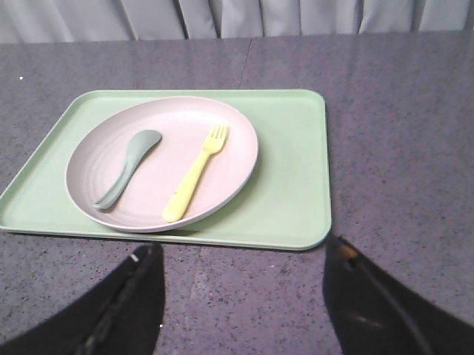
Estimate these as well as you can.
left or right to line up w/ the plate @ (185, 118)?
(1) right
(2) left
(2) left

left or right to line up w/ the tray @ (280, 211)?
(1) left
(2) right
(2) right

left or right to line up w/ the pale-yellow plastic fork @ (176, 206)?
(1) right
(2) left
(2) left

Going 10 centimetres along the direction the fingers point: short of the tray @ (280, 211) still?
(1) Yes
(2) No
(1) Yes

Going 81 centimetres along the direction the fingers point: short of the plate @ (185, 118) still?
(1) No
(2) Yes
(1) No

Does the TCP fall short of the pale-yellow plastic fork @ (176, 206) after 10 centimetres along its heading?
(1) Yes
(2) No
(1) Yes

